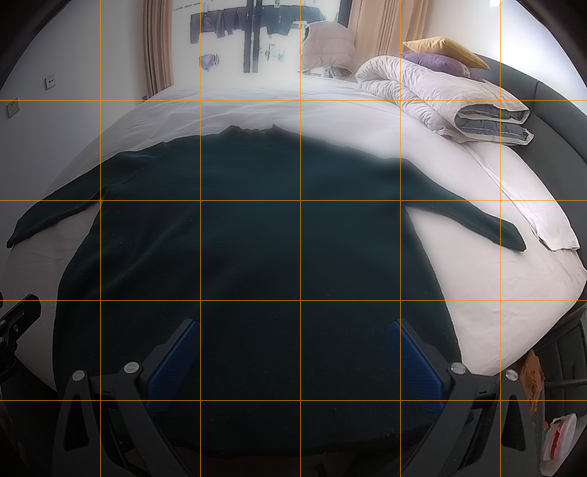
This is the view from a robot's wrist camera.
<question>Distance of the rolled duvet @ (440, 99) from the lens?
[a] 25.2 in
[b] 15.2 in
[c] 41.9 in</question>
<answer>[a] 25.2 in</answer>
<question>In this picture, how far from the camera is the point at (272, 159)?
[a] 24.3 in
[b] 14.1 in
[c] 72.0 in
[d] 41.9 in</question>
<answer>[b] 14.1 in</answer>
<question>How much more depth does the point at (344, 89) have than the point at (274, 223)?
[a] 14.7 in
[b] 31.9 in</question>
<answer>[b] 31.9 in</answer>
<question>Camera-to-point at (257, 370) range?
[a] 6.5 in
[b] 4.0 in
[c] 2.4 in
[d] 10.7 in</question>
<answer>[a] 6.5 in</answer>
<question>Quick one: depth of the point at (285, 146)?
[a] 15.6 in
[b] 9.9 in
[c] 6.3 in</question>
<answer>[a] 15.6 in</answer>
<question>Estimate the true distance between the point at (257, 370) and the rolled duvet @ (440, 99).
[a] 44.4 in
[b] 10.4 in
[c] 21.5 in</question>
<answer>[a] 44.4 in</answer>
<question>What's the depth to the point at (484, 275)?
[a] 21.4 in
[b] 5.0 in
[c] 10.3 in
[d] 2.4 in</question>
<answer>[c] 10.3 in</answer>
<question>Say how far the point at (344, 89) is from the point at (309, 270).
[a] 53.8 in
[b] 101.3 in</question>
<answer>[a] 53.8 in</answer>
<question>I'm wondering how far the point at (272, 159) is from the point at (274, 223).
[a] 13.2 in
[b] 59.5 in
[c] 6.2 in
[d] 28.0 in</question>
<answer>[c] 6.2 in</answer>
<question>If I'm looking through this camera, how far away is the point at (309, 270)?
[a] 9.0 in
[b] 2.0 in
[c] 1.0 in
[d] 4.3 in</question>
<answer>[a] 9.0 in</answer>
